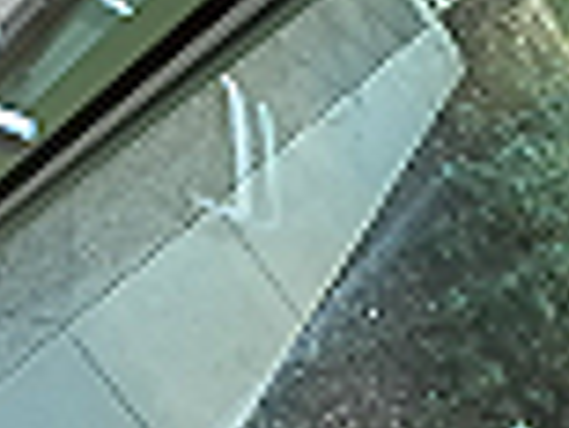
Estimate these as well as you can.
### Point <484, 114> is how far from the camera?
Approx. 40.8 cm

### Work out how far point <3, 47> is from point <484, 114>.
Approx. 30.9 cm

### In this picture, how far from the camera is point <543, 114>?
Approx. 37.5 cm

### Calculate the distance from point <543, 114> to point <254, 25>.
Approx. 17.4 cm

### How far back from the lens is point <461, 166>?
Approx. 43.6 cm

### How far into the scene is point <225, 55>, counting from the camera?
Approx. 40.0 cm

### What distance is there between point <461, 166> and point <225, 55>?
Approx. 16.9 cm

